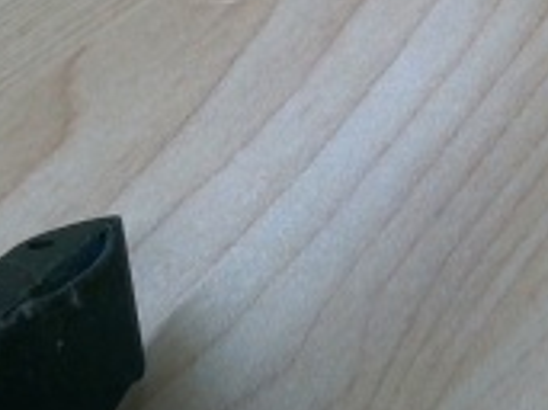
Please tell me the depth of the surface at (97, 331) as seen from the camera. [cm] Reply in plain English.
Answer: I'd say 8.1 cm.
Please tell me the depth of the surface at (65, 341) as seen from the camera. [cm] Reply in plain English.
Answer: I'd say 7.5 cm.
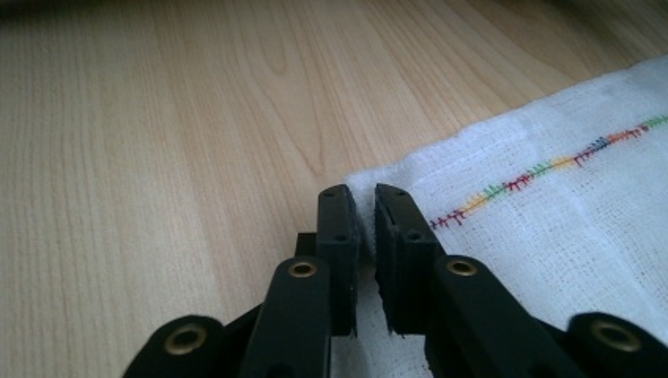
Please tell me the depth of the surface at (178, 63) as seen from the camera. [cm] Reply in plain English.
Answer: I'd say 13.8 cm.
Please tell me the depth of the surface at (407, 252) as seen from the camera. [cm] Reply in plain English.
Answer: I'd say 7.2 cm.
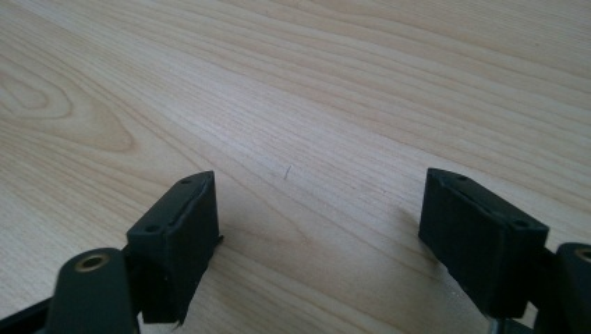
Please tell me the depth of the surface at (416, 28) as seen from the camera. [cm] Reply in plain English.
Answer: I'd say 16.1 cm.
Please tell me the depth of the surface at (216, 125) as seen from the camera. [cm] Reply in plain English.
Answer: I'd say 12.9 cm.
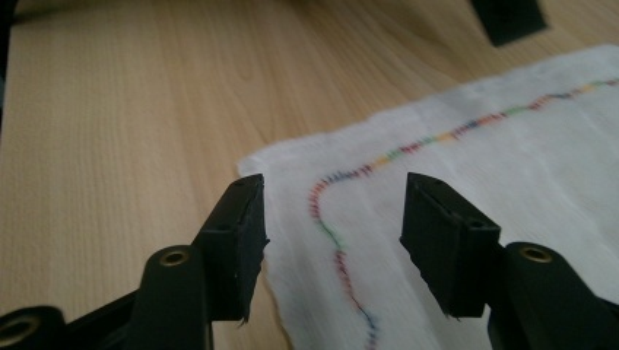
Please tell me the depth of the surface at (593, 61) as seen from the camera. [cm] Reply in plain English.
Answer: I'd say 21.3 cm.
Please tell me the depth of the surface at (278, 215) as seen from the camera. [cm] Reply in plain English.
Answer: I'd say 14.6 cm.
